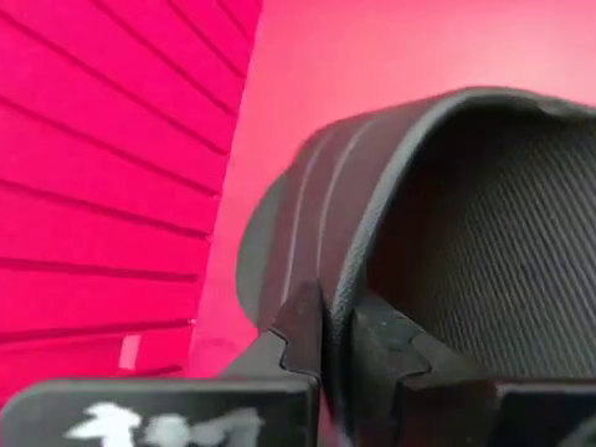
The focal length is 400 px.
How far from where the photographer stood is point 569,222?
0.119m

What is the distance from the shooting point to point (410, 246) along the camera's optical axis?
141 millimetres

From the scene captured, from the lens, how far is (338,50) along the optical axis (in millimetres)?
290

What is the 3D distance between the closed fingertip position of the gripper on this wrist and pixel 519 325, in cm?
6.3

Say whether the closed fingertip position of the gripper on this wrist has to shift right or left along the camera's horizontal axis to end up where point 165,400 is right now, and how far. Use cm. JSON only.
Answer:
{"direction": "left", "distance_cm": 1.9}

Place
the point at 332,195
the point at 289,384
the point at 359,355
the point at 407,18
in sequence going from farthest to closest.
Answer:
the point at 407,18 → the point at 332,195 → the point at 359,355 → the point at 289,384

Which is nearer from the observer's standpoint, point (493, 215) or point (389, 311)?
point (389, 311)

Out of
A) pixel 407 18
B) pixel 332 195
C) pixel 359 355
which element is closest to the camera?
pixel 359 355

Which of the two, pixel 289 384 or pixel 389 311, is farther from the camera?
pixel 389 311

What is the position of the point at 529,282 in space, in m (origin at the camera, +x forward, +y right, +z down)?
(0.124, 0.071, 0.018)

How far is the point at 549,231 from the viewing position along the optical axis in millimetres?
121

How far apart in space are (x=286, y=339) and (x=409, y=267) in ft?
0.272

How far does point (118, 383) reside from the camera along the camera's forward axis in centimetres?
3.4

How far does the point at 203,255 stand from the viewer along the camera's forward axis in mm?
286

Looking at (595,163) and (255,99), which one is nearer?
(595,163)

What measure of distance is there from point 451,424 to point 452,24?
0.280 m

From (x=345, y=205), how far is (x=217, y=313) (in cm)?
20.2

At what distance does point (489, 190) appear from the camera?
12.7 cm

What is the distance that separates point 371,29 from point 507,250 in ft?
0.705

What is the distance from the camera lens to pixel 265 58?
31.0cm

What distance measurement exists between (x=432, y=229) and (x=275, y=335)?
0.284 feet

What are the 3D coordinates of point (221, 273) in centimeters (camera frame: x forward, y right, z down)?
(28.3, -5.5, 3.6)

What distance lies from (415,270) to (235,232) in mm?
171

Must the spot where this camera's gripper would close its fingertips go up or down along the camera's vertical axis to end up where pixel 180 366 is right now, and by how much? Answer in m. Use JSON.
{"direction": "down", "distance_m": 0.080}

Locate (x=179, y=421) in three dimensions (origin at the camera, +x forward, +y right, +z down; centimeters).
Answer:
(3.4, -1.0, 1.7)

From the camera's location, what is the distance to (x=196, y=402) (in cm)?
3.4

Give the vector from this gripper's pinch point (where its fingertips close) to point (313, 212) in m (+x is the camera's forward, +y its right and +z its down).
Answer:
(0.011, -0.003, -0.022)
